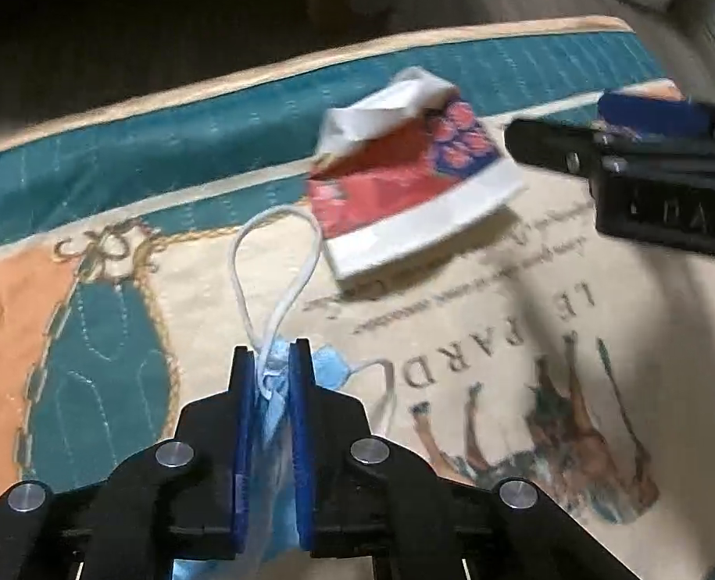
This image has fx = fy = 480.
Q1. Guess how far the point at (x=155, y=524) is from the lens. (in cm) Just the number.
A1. 6.1

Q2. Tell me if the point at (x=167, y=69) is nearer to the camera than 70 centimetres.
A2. Yes

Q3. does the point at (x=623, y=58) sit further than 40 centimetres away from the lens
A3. No

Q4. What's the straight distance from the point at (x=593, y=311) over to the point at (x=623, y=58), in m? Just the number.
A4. 0.210

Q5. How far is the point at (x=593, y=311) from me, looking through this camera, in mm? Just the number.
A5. 229

